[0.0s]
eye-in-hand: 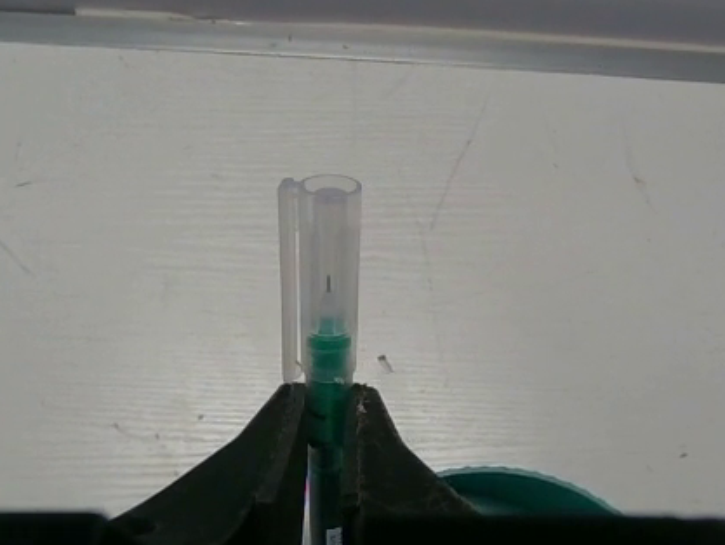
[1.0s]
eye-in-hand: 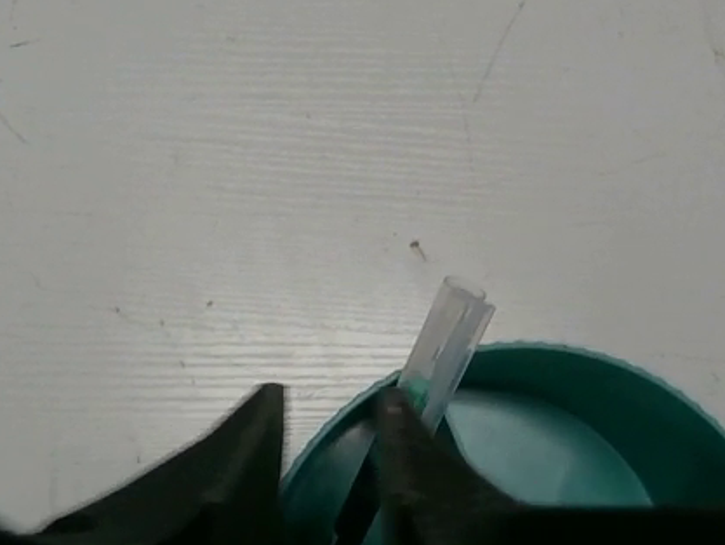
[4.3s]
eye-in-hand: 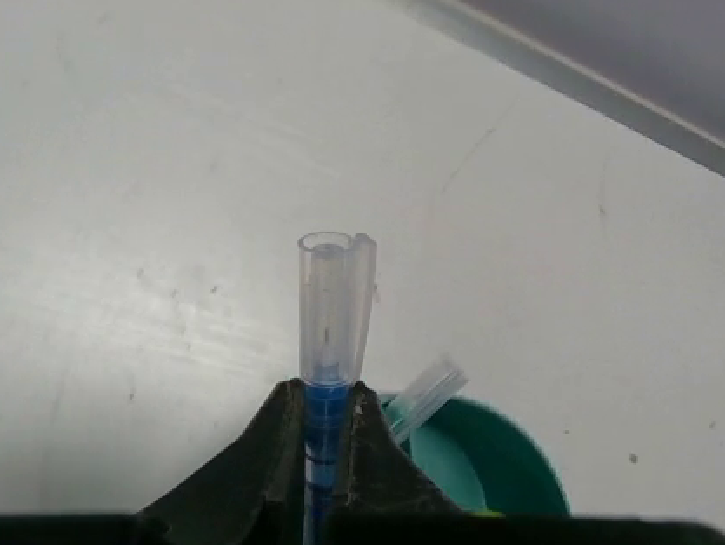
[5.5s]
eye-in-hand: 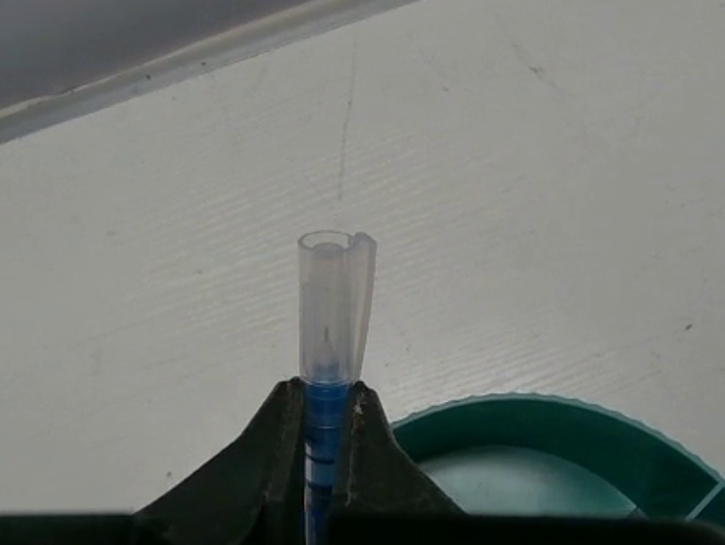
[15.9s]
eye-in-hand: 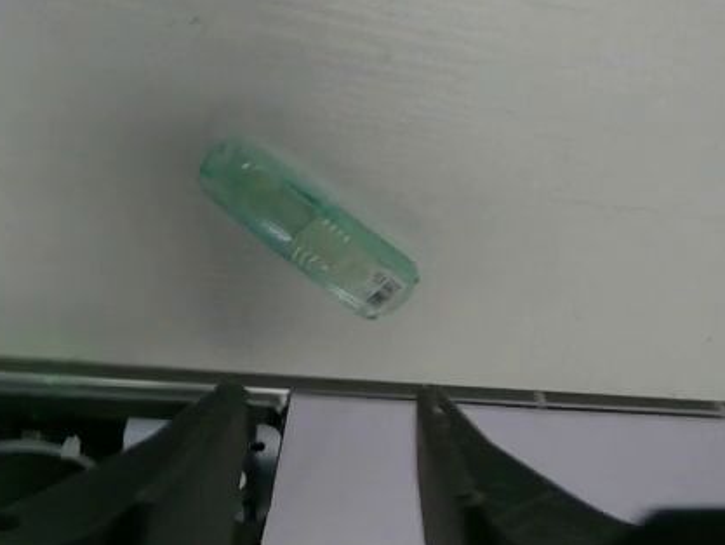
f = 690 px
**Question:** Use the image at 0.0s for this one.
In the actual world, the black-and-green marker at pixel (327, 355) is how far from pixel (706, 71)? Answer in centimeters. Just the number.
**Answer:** 37

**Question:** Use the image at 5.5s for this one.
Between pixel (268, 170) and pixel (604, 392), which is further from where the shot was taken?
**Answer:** pixel (268, 170)

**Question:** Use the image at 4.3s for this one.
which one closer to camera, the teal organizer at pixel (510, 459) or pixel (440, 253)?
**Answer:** teal organizer at pixel (510, 459)

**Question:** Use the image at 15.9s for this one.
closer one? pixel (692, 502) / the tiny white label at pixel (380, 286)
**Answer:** tiny white label at pixel (380, 286)

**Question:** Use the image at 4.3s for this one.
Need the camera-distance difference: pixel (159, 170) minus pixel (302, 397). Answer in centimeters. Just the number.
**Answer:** 22

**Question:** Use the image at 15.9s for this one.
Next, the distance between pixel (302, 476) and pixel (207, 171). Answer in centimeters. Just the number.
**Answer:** 16

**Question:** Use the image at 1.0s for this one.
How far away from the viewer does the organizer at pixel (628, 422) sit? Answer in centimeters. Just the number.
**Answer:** 22

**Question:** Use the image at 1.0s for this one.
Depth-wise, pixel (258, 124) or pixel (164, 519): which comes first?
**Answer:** pixel (164, 519)

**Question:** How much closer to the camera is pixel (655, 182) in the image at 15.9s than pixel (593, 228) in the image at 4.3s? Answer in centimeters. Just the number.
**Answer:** 21

